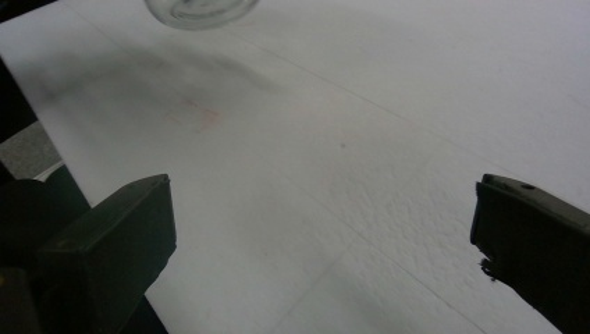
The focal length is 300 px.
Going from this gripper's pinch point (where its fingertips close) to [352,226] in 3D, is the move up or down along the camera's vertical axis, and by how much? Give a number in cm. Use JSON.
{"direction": "down", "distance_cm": 2.9}

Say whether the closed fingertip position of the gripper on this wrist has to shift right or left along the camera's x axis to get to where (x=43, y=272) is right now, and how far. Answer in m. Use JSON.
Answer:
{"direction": "left", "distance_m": 0.054}

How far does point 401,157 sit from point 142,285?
6.98 inches

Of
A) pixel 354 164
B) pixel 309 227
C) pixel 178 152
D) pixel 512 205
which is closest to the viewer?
pixel 512 205

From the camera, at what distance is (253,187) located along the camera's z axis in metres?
0.21

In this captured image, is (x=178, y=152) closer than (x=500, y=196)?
No

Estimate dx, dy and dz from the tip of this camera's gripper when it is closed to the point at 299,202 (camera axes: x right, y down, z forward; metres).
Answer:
(-0.005, 0.017, 0.085)

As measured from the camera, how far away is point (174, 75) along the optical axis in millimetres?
300

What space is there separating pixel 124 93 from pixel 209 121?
0.11 m

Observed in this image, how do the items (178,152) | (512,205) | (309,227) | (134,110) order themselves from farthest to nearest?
(134,110), (178,152), (309,227), (512,205)

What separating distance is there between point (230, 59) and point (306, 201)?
0.600 feet

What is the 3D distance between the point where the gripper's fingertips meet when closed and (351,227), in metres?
0.08

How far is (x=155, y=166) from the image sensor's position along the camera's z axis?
0.762 feet

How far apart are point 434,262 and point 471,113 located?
12.0 centimetres

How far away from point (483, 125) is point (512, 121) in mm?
20

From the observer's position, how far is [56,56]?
35.1 centimetres

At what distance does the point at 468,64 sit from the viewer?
0.825 feet

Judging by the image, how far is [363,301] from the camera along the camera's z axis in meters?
0.16

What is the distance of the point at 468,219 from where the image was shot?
17.6 cm

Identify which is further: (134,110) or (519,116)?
(134,110)

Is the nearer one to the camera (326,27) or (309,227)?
(309,227)

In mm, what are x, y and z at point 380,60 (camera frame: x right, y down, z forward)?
(77, -95, 270)

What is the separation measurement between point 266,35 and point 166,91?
4.70 inches

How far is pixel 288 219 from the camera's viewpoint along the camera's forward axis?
192 mm

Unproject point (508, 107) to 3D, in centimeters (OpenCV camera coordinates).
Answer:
(15.7, -4.3, 21.9)

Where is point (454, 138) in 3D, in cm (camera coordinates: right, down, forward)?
(11.2, -2.0, 21.0)

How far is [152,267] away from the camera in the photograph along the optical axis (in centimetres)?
7.6
